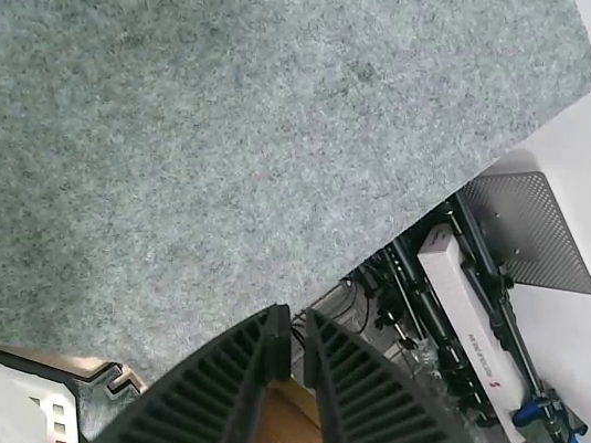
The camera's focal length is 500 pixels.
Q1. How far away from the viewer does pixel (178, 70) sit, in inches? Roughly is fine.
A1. 11in

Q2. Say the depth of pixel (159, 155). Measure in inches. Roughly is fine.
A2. 11in

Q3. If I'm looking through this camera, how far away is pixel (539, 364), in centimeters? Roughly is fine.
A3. 122cm

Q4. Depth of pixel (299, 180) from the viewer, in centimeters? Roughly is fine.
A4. 30cm

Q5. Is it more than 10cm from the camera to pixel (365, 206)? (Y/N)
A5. Y

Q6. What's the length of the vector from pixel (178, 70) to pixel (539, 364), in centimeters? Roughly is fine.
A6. 124cm

